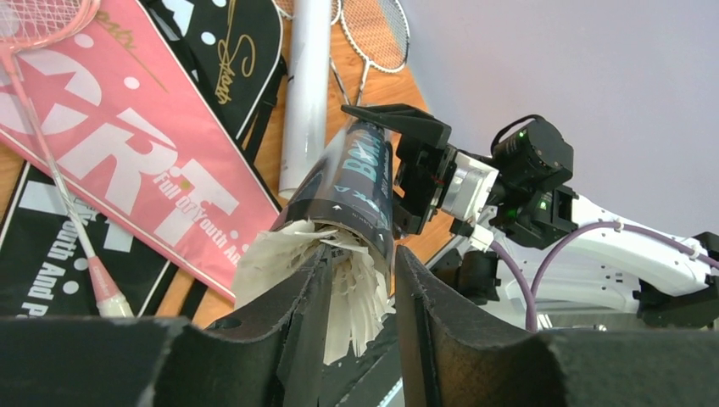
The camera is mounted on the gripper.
Question: With respect to the white tube, does a leftward slide of the gripper in the camera image move it away from it or toward it? Format: JSON
Answer: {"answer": "toward it"}

Question: Pulling the black cover at column 46, row 286 toward the side edge of the photo it's farthest from: left or right? Format: JSON
Answer: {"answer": "right"}

Question: To close the horizontal gap between the white tube and the gripper by moving only the white tube, should it be shifted right or left? Format: JSON
Answer: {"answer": "right"}

Question: Switching sharp focus from the white tube to the white feather shuttlecock, should the focus distance move nearer or farther? Format: JSON
Answer: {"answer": "nearer"}

